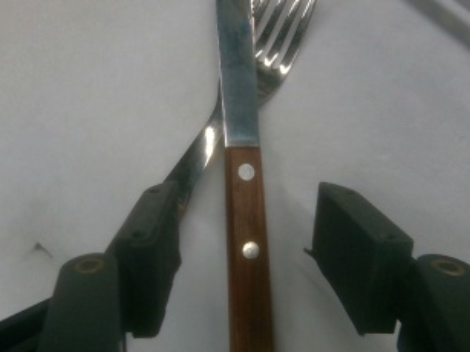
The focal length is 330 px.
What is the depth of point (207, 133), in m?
0.13
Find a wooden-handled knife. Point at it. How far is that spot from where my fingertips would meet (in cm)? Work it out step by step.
Where the fingertips would meet: at (243, 203), depth ≈ 11.2 cm
Wooden-handled knife: at (250, 288), depth ≈ 9.4 cm
Ahead = object depth - fingertip depth = 9.4 - 11.2 = -1.8 cm
Right of the fingertips ≈ 0.1 cm
Down from the fingertips ≈ 2.3 cm
Straight-line distance = sqrt(ahead^2 + right^2 + down^2) = sqrt((-1.8)^2 + 0.1^2 + 2.3^2) = 2.9 cm
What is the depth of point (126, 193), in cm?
13.7
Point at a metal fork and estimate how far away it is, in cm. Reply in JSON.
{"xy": [274, 60], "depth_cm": 13.3}
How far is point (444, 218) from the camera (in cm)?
12.1
